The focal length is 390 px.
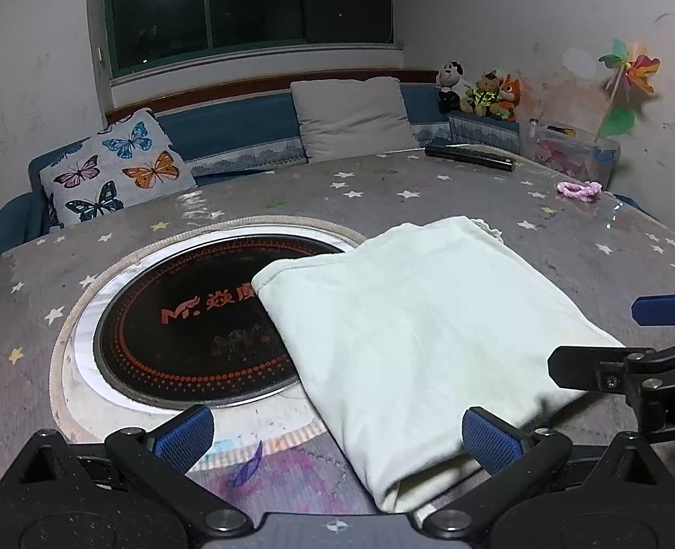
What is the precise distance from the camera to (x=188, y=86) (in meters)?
2.12

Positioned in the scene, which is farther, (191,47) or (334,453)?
(191,47)

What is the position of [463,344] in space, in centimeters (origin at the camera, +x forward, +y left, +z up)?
(21.6, -7.5, -4.0)

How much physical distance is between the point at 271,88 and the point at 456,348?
2.17 meters

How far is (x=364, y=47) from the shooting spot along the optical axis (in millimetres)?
2450

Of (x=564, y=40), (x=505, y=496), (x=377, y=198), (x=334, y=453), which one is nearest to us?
(x=505, y=496)

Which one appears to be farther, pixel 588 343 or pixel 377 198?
pixel 377 198

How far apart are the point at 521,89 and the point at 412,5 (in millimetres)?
1179

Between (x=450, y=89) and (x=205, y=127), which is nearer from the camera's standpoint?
(x=205, y=127)

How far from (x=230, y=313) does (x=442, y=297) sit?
0.16 meters

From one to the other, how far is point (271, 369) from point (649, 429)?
0.21 metres

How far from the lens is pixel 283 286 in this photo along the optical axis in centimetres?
28.7

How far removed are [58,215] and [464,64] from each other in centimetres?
229.3

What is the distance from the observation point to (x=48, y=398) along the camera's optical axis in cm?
21.1

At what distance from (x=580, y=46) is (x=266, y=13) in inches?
78.67

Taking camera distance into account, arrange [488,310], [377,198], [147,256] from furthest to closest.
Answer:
[377,198], [147,256], [488,310]

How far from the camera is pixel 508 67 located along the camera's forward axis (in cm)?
173.3

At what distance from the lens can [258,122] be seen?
179.1 cm

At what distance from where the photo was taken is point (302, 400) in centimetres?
21.3

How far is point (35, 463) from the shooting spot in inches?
2.58

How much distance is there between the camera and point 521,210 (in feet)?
1.45

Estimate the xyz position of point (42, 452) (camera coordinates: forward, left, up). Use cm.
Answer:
(7.0, 7.7, -4.3)

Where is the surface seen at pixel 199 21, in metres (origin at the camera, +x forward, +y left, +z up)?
(2.078, 0.916, 1.736)
